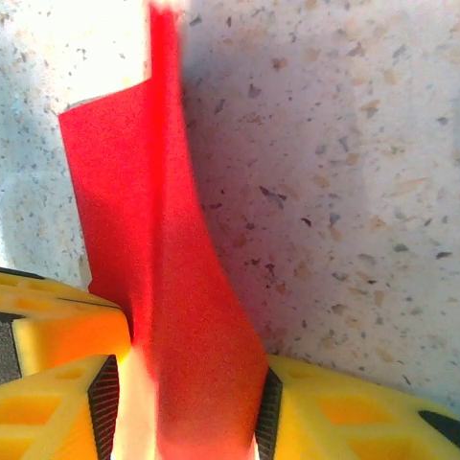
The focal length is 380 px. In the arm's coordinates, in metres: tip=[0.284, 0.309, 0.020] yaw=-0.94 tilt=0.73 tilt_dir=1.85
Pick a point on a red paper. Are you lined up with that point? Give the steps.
Red paper: pixel (193, 373)
Going straight down, the gripper lands at: (184, 373)
Offset right in the image ≈ 0.007 m
Offset up in the image ≈ 0.005 m
Image right, in the arm's axes = (cos(yaw), sin(yaw)) = (cos(-0.94), sin(-0.94)) = (0.590, -0.808)
Image up, in the arm's axes = (-sin(yaw), cos(yaw)) = (0.808, 0.590)
Move = offset right × image right + offset up × image up = 0.007 × (0.590, -0.808) + 0.005 × (0.808, 0.590) = (0.008, -0.003) m
Goal = tip + move = (0.284, 0.309) + (0.008, -0.003) = (0.292, 0.306) m
Length of the move = √(0.008² + (-0.003)²) = 0.009 m
Lined up (within 0.02 m)? 0.009 < 0.02, so yes
